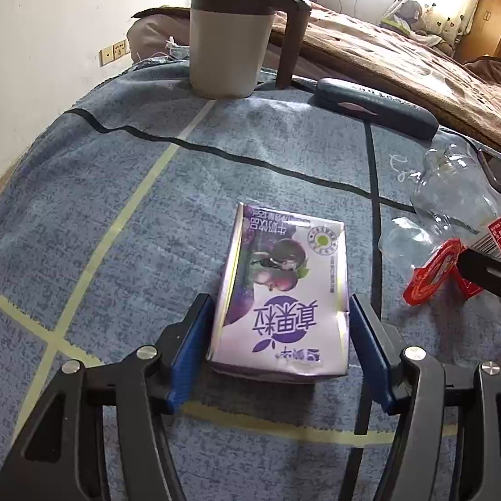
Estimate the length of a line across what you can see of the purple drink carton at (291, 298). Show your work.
True size ≈ 4.9 cm
Edges: (221, 286), (347, 309)
Size in pixels = √((347 − 221)² + (309 − 286)²) = 128 px
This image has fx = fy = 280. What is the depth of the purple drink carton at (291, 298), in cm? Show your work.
Depth = focal length × true size ÷ size in pixels = 280 × 4.9 ÷ 128 = 10.7 cm
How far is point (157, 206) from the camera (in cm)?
15.6
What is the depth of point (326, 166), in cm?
20.8
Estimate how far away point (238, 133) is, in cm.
21.1
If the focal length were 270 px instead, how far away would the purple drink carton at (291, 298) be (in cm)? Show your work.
Depth = focal length × true size ÷ size in pixels = 270 × 4.9 ÷ 128 = 10.3 cm
